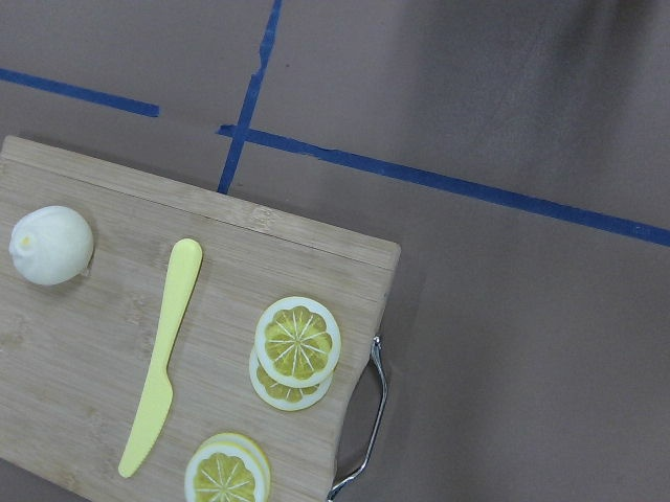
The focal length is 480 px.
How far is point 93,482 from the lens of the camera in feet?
1.151

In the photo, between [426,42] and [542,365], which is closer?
[542,365]

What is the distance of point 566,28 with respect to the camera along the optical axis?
0.323 metres

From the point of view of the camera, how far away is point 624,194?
1.012 ft

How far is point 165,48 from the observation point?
38.4 cm

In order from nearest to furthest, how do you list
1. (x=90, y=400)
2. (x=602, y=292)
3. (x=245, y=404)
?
(x=602, y=292) → (x=245, y=404) → (x=90, y=400)

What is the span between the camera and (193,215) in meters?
0.350

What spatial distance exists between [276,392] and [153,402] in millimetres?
93

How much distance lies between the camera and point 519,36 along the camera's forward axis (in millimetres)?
329

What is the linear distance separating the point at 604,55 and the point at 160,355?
364 millimetres

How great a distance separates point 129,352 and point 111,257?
0.072 meters

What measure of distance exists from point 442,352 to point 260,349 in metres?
0.122

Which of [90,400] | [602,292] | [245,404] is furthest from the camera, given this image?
[90,400]

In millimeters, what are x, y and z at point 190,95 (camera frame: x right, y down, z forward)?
(-114, -120, 376)

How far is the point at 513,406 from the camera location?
0.313 metres

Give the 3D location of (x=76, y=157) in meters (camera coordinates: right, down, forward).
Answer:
(-0.201, -0.071, 0.374)

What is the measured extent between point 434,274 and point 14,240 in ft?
0.971

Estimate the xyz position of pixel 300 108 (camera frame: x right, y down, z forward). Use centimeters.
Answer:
(-2.6, -10.4, 35.7)

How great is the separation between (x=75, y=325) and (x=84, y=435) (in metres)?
0.081

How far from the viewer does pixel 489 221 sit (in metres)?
0.324

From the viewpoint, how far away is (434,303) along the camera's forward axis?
32.7cm

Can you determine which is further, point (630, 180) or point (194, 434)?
point (194, 434)

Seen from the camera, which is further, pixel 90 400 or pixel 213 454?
pixel 90 400
